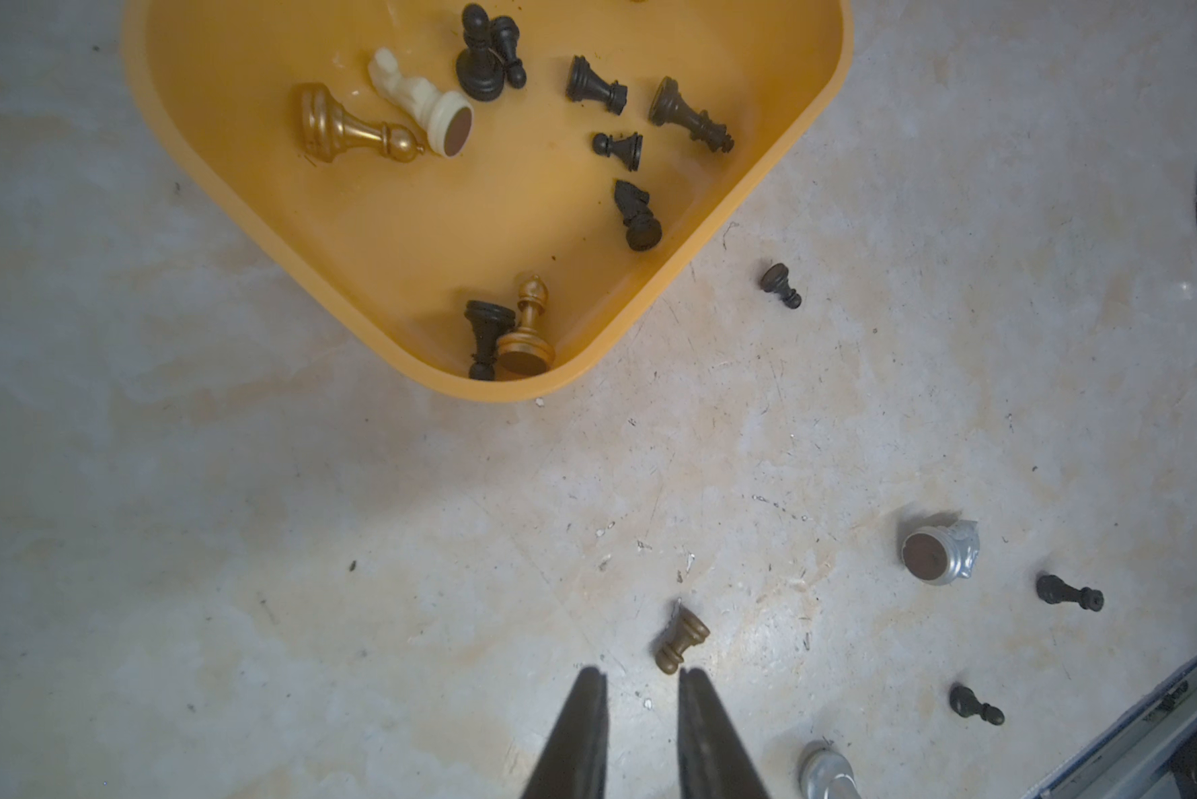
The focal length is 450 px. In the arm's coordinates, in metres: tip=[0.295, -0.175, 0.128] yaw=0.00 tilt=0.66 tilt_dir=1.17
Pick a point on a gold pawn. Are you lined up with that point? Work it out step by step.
Gold pawn: at (349, 130)
Going straight down, the gripper lands at: (550, 573)
Gap right in the image ≈ -0.087 m
Gap up in the image ≈ 0.168 m
Image right, in the arm's axes = (cos(yaw), sin(yaw)) = (cos(0.00), sin(0.00)) = (1.000, 0.000)
Image up, in the arm's axes = (-sin(yaw), cos(yaw)) = (0.000, 1.000)
Move = gap right · image right + gap up · image up = -0.087 · (1.000, 0.000) + 0.168 · (0.000, 1.000) = (-0.087, 0.168) m
Goal = tip + move = (0.295, -0.175) + (-0.087, 0.168) = (0.208, -0.007) m
Length of the move = √((-0.087)² + 0.168²) = 0.189 m
Lined up (within 0.02 m)? 0.189 ≥ 0.02, so no
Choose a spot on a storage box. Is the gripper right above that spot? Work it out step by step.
Storage box: at (423, 229)
Going straight down, the gripper lands at: (550, 573)
Gap right in the image ≈ -0.059 m
Gap up in the image ≈ 0.140 m
Image right, in the arm's axes = (cos(yaw), sin(yaw)) = (cos(0.00), sin(0.00)) = (1.000, 0.000)
Image up, in the arm's axes = (-sin(yaw), cos(yaw)) = (0.000, 1.000)
Move = gap right · image right + gap up · image up = -0.059 · (1.000, 0.000) + 0.140 · (0.000, 1.000) = (-0.059, 0.140) m
Goal = tip + move = (0.295, -0.175) + (-0.059, 0.140) = (0.236, -0.035) m
Length of the move = √((-0.059)² + 0.140²) = 0.152 m
Lined up (within 0.02 m)? 0.152 ≥ 0.02, so no
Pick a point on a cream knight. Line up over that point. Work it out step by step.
Cream knight: at (418, 97)
Going straight down, the gripper lands at: (550, 573)
Gap right in the image ≈ -0.062 m
Gap up in the image ≈ 0.184 m
Image right, in the arm's axes = (cos(yaw), sin(yaw)) = (cos(0.00), sin(0.00)) = (1.000, 0.000)
Image up, in the arm's axes = (-sin(yaw), cos(yaw)) = (0.000, 1.000)
Move = gap right · image right + gap up · image up = -0.062 · (1.000, 0.000) + 0.184 · (0.000, 1.000) = (-0.062, 0.184) m
Goal = tip + move = (0.295, -0.175) + (-0.062, 0.184) = (0.233, 0.009) m
Length of the move = √((-0.062)² + 0.184²) = 0.194 m
Already lined up (within 0.02 m)? 0.194 ≥ 0.02, so no
